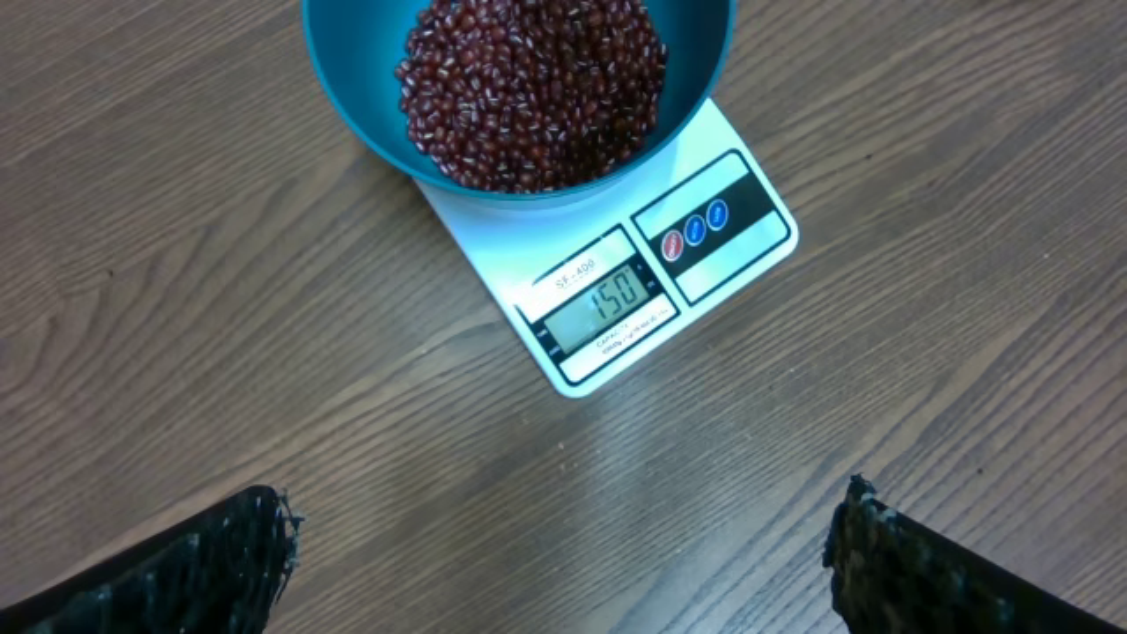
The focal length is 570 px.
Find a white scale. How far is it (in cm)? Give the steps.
Location: (608, 266)
Endpoints: (494, 295), (737, 132)
Span in the image = √((737 − 494)² + (295 − 132)²) = 293 px
Real span ≈ 15.2 cm
Distance from the camera = focal length × real span ÷ span in the image = 570 × 15.2 ÷ 293 = 29.6 cm
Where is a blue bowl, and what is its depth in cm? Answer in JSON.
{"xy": [358, 29], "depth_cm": 24.9}
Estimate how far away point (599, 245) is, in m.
0.290
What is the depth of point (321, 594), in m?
0.286
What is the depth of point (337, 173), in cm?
31.5
